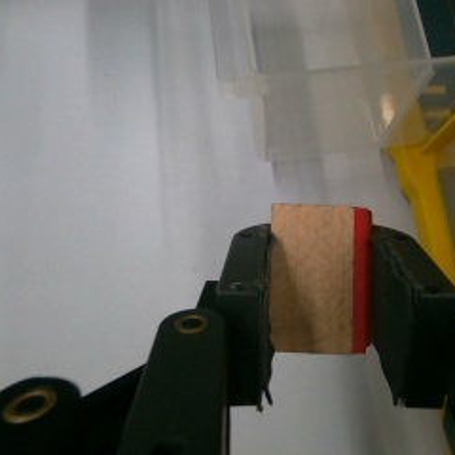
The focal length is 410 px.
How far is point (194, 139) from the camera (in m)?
0.248
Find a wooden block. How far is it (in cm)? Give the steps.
Pixel: (321, 232)
Edge pixels: (318, 351), (321, 205)
Apparent size = √((321 - 318)² + (351 - 205)²) = 146 px
Real size ≈ 2.9 cm
Depth = focal length × real size / apparent size = 410 × 2.9 / 146 = 8.1 cm
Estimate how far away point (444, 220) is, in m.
0.220
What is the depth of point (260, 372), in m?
0.069
